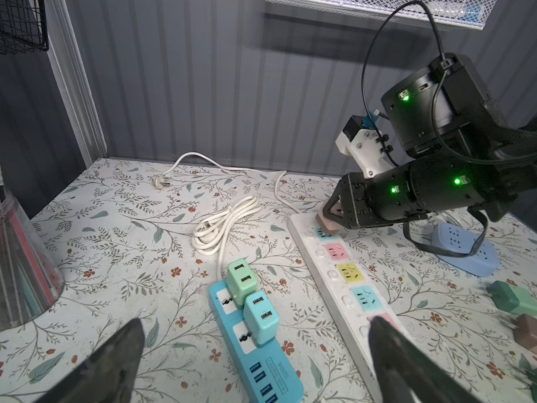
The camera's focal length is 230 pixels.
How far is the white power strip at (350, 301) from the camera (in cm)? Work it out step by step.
Actual size ≈ 8.1 cm
Edges: (329, 312), (377, 289)
Size in the image = sqrt((377 - 329)^2 + (312 - 289)^2) = 53 px
Depth = focal length * actual size / size in the image = 230 * 8.1 / 53 = 35.2 cm
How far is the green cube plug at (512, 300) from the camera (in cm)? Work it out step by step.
Actual size ≈ 4.4 cm
Edges: (509, 312), (518, 286)
Size in the image = sqrt((518 - 509)^2 + (312 - 286)^2) = 28 px
Depth = focal length * actual size / size in the image = 230 * 4.4 / 28 = 36.1 cm
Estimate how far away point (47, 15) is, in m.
0.453
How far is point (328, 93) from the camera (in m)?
0.576
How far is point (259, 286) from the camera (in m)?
0.361
